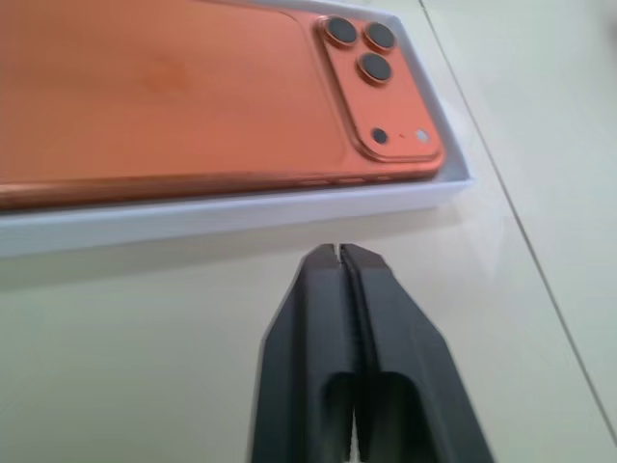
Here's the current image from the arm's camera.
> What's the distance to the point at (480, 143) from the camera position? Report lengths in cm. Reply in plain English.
From where the picture was taken, the point at (480, 143) is about 22.1 cm away.
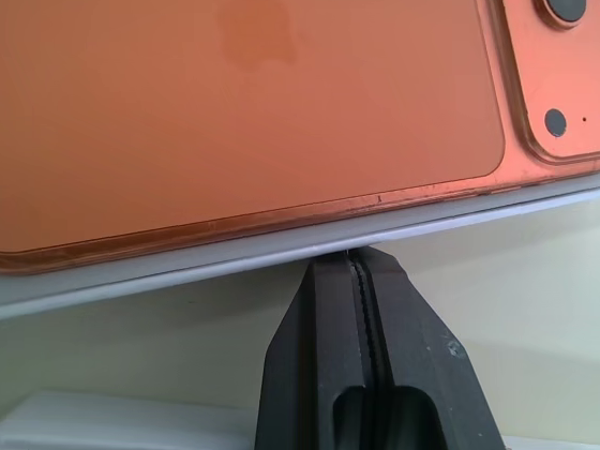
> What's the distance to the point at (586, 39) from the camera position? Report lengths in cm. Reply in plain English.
From where the picture was taken, the point at (586, 39) is about 10.6 cm away.
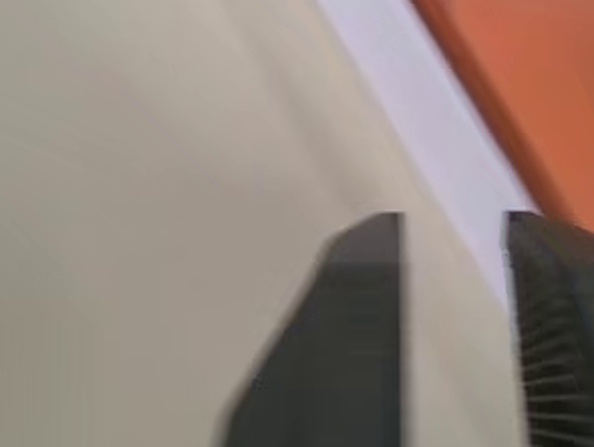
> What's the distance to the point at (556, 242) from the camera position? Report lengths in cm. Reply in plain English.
From where the picture was taken, the point at (556, 242) is about 8.4 cm away.
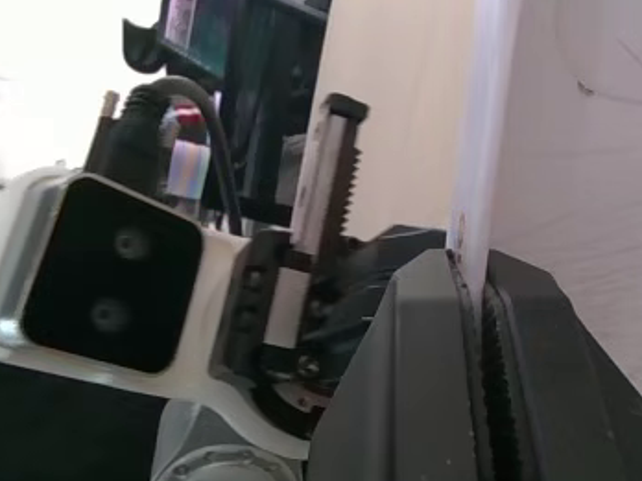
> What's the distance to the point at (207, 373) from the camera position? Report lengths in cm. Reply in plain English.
From where the picture was taken, the point at (207, 373) is about 18.3 cm away.
